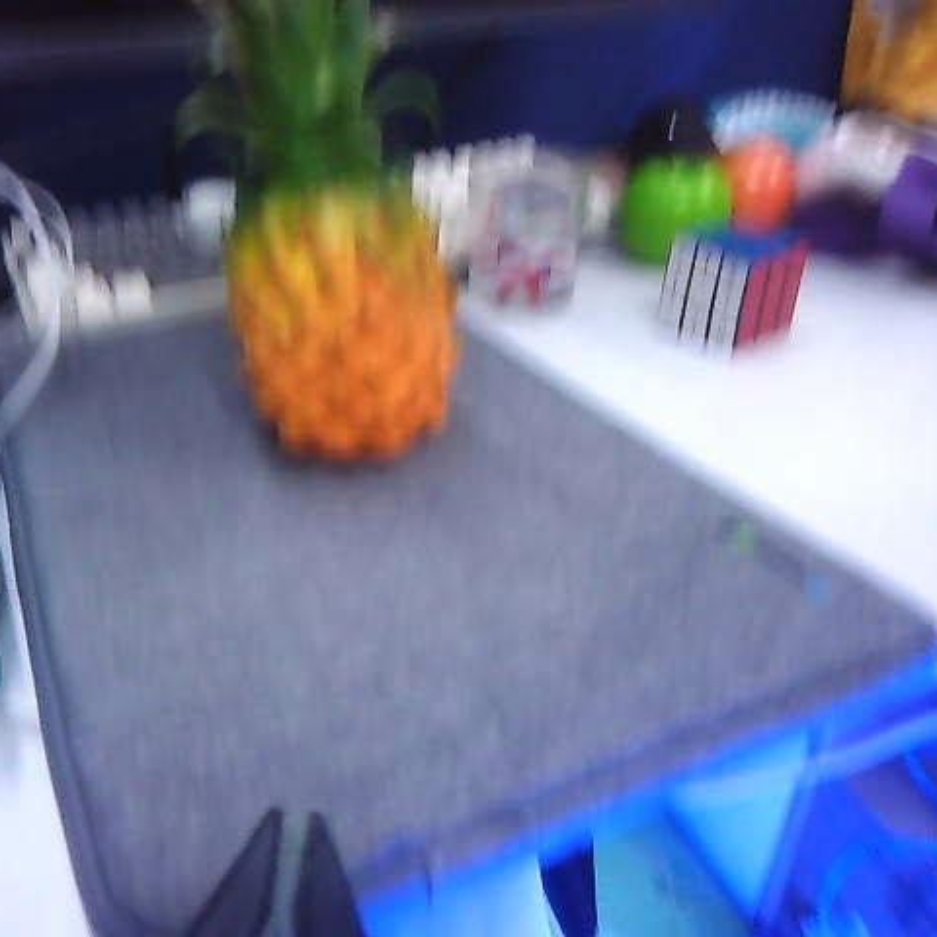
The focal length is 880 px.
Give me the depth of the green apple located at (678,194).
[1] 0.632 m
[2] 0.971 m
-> 1
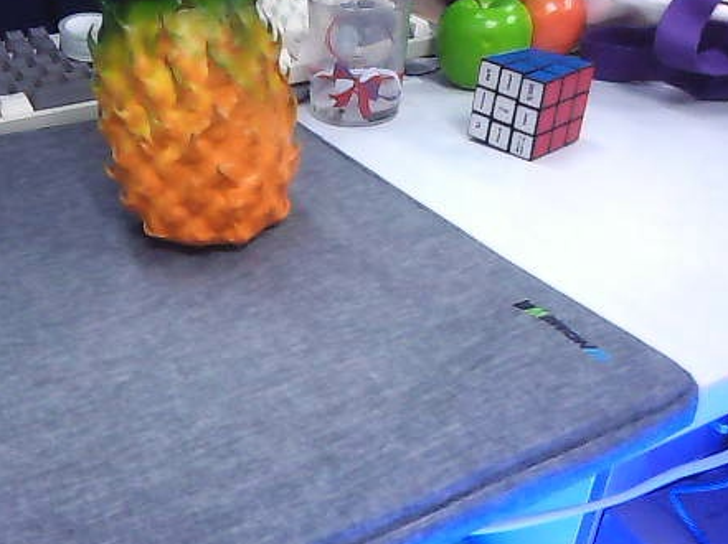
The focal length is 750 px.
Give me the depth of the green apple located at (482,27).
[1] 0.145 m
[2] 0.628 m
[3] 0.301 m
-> 2
